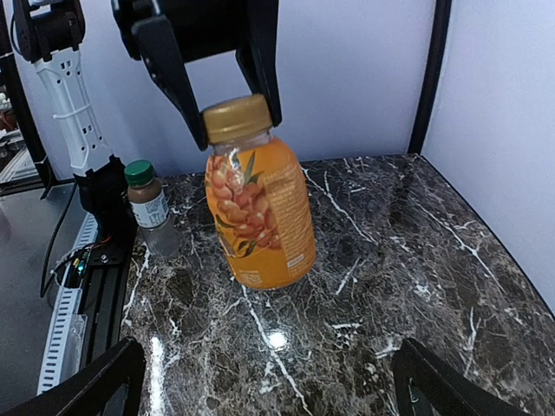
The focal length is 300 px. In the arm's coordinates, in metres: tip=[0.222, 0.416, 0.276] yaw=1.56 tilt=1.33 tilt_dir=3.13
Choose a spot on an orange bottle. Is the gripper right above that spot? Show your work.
Orange bottle: at (260, 212)
Spot straight below the gripper: below the picture
Gap right in the picture ≈ -0.005 m
Gap up in the picture ≈ 0.083 m
Picture right, in the arm's axes = (cos(yaw), sin(yaw)) = (cos(1.56), sin(1.56)) = (0.011, 1.000)
Picture up, in the arm's axes = (-sin(yaw), cos(yaw)) = (-1.000, 0.011)
Move = gap right × picture right + gap up × picture up = -0.005 × (0.011, 1.000) + 0.083 × (-1.000, 0.011) = (-0.083, -0.004) m
Target = tip + move = (0.222, 0.416) + (-0.083, -0.004) = (0.139, 0.412) m
Length of the move = √((-0.083)² + (-0.004)²) = 0.083 m
Lined up (within 0.02 m)? 0.083 ≥ 0.02, so no
